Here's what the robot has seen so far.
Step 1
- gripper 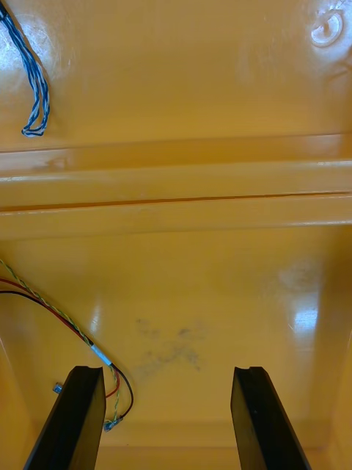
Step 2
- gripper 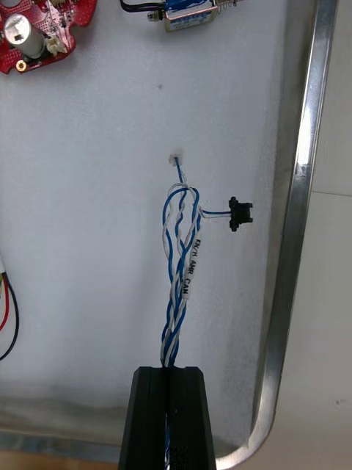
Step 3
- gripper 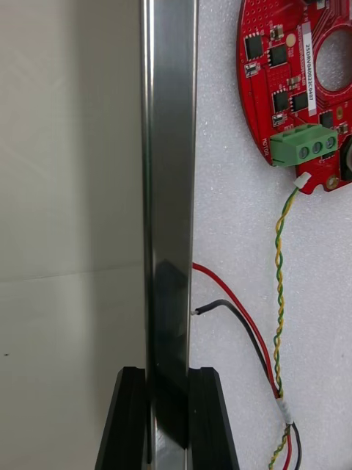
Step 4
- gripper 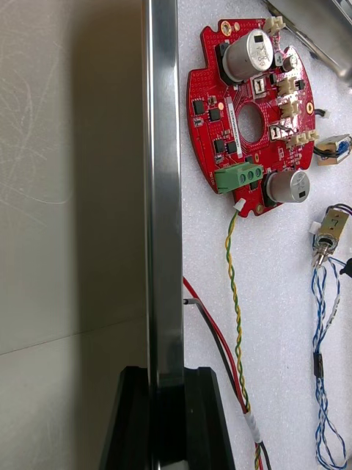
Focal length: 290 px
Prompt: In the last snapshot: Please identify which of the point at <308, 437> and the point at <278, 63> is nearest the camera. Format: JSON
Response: {"value": "point at <278, 63>"}

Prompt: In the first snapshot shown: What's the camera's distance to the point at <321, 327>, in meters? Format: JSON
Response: {"value_m": 0.234}

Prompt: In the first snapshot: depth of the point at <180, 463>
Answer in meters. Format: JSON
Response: {"value_m": 0.294}

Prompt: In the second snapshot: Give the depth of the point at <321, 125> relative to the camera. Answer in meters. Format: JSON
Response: {"value_m": 0.184}

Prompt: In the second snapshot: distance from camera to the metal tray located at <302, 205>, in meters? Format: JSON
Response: {"value_m": 0.162}

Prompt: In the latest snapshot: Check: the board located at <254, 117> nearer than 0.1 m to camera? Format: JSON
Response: {"value": false}

